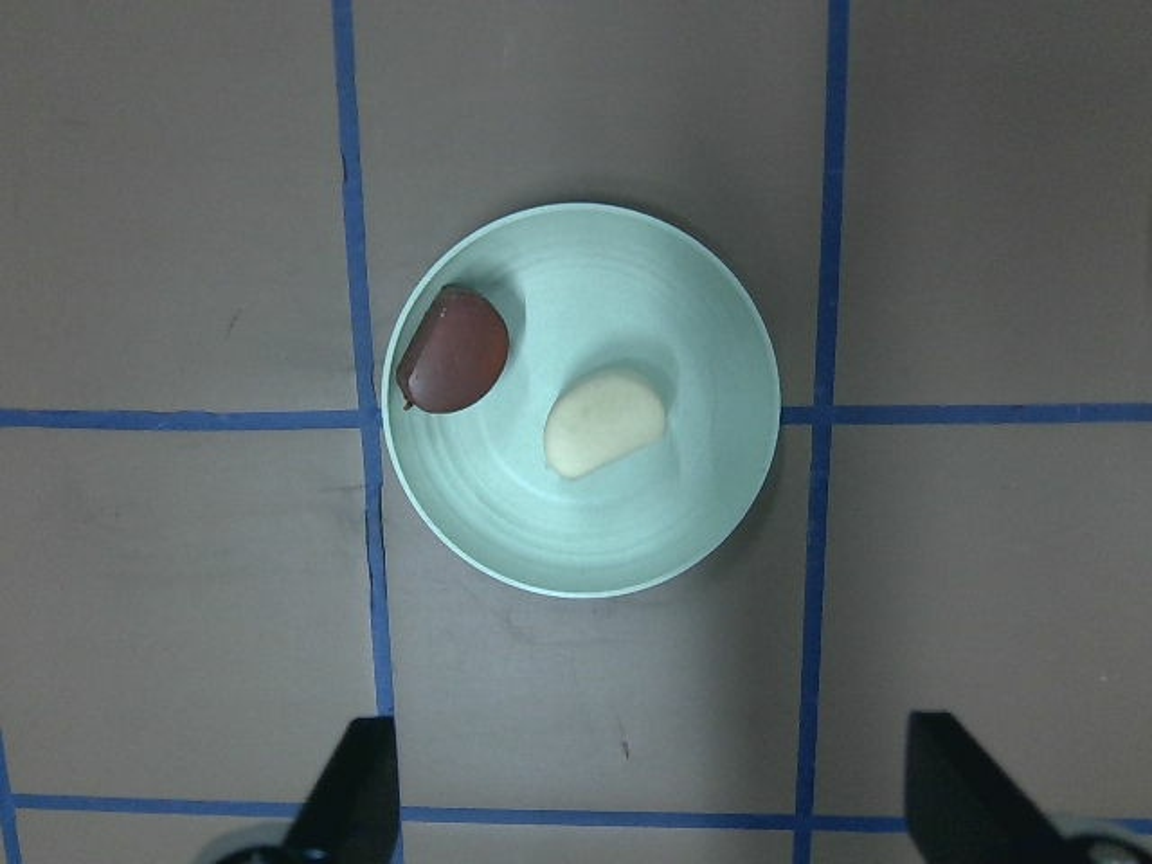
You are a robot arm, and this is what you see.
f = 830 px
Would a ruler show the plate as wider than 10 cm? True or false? true
